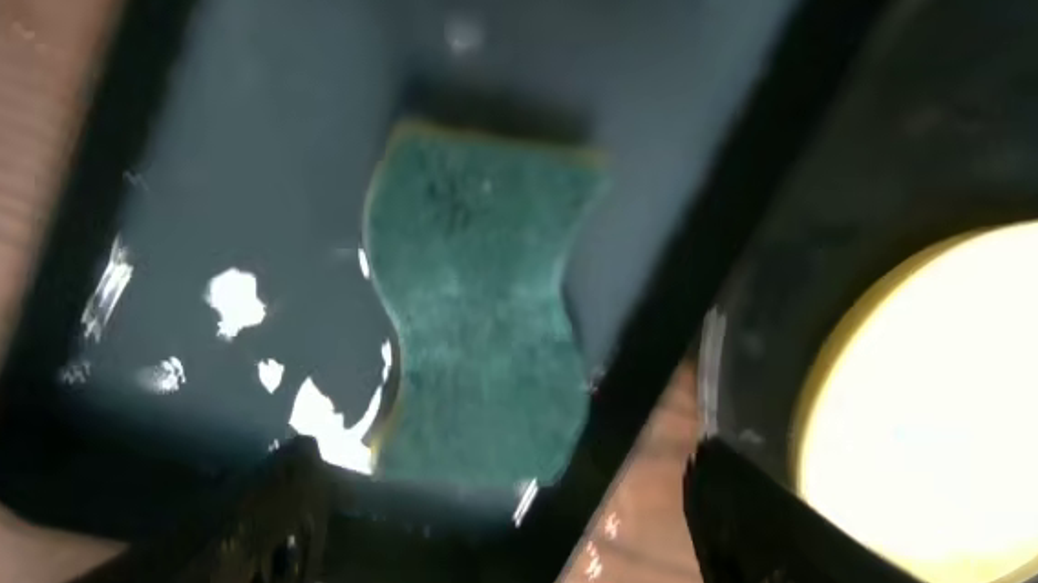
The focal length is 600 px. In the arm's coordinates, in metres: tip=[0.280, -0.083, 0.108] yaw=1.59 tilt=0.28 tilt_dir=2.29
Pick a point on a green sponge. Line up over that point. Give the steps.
Green sponge: at (479, 200)
Going straight down, the gripper lands at: (441, 284)
Error right in the picture: about 0.012 m
Error up in the picture: about 0.027 m
Picture right, in the arm's axes = (cos(yaw), sin(yaw)) = (cos(1.59), sin(1.59)) = (-0.019, 1.000)
Picture up, in the arm's axes = (-sin(yaw), cos(yaw)) = (-1.000, -0.019)
Move = error right * picture right + error up * picture up = 0.012 * (-0.019, 1.000) + 0.027 * (-1.000, -0.019) = (-0.027, 0.011) m
Target = tip + move = (0.280, -0.083) + (-0.027, 0.011) = (0.253, -0.072) m
Distance to move = sqrt((-0.027)^2 + 0.011^2) = 0.029 m
Already lined up (within 0.02 m)? 0.029 >= 0.02, so no
